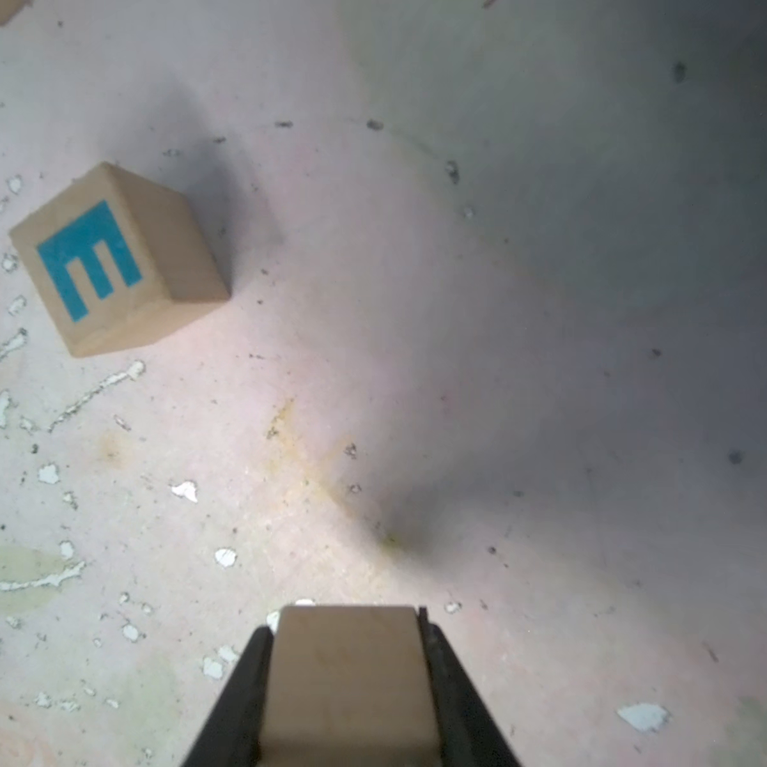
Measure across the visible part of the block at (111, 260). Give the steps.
Real size ≈ 3.9 cm
Edge pixels: (40, 297), (193, 218)
Size in the image = √((193 − 40)² + (297 − 218)²) = 172 px
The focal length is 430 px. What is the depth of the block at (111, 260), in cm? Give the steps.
Depth = focal length × real size / size in the image = 430 × 3.9 / 172 = 9.8 cm
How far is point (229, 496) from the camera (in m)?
0.13
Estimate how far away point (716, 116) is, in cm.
9.1
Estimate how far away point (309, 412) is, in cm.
12.0
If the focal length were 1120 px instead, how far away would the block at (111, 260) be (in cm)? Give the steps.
Depth = focal length × real size / size in the image = 1120 × 3.9 / 172 = 25.4 cm
